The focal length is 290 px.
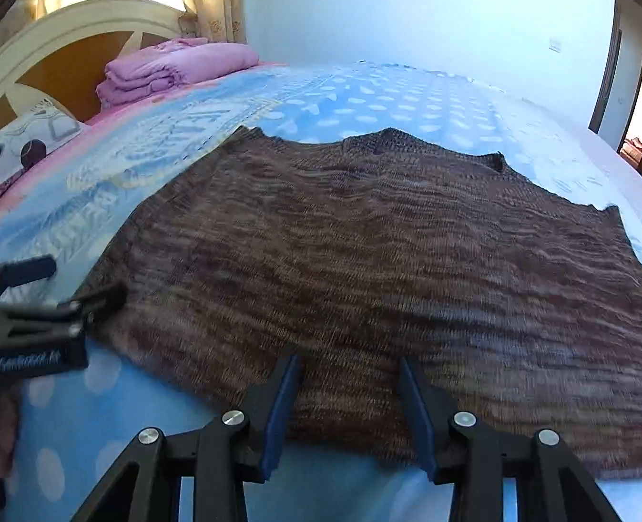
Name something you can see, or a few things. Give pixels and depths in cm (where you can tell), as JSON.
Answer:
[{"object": "headboard", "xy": [81, 40]}, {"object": "sweater", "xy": [391, 264], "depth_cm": 14.9}]

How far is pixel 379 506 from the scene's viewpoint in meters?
0.072

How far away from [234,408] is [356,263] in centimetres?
9.3

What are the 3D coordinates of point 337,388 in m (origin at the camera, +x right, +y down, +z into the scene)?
(0.006, 0.050, 0.107)

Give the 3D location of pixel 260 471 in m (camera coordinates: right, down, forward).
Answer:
(-0.016, 0.052, 0.058)

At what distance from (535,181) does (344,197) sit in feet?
0.740

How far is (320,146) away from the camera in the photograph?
28.8cm

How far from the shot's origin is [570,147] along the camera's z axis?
399 mm

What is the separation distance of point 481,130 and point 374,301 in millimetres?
377

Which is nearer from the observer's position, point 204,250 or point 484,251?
point 484,251

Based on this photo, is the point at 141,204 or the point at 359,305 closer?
the point at 359,305

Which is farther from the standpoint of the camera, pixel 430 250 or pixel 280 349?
pixel 430 250

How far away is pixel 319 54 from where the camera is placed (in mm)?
1801

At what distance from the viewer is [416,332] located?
0.120 m

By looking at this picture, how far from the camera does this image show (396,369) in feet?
0.361

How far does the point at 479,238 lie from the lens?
0.158 metres

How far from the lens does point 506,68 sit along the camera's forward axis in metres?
1.386
